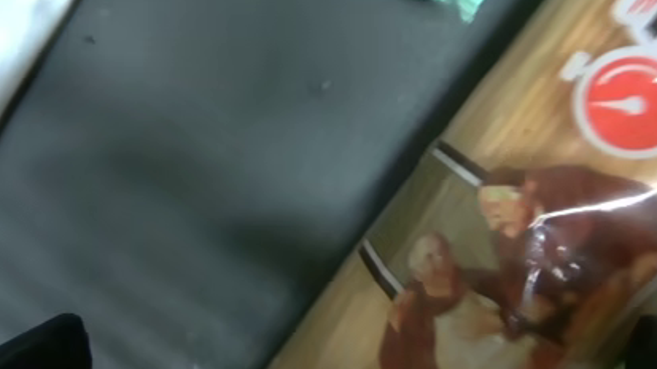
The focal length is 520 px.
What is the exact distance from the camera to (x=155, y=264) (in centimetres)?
14.7

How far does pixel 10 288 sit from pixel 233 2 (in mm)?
104

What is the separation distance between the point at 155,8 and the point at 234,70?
2.6 cm

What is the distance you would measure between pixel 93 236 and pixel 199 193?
0.110ft

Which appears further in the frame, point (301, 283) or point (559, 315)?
point (301, 283)

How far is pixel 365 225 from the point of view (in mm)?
139

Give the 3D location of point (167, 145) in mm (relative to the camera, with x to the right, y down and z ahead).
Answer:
(-43, -11, 141)

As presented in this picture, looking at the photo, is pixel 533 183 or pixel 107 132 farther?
pixel 107 132

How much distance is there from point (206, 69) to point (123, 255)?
0.188ft

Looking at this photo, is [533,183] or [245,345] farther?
[245,345]

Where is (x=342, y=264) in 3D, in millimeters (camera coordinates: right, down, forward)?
(4, 22, 142)

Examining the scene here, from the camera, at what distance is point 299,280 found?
5.66 inches

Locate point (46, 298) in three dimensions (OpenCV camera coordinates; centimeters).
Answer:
(-8.1, 3.3, 15.2)

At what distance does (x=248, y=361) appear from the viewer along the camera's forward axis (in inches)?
5.87

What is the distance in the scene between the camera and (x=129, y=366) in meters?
0.15

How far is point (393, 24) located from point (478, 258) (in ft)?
0.21

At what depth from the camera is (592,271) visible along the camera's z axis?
0.09 metres

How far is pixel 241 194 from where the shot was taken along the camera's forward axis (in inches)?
5.57

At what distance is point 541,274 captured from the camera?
0.315 ft

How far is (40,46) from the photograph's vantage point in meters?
0.14

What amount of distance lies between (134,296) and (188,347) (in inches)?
0.83
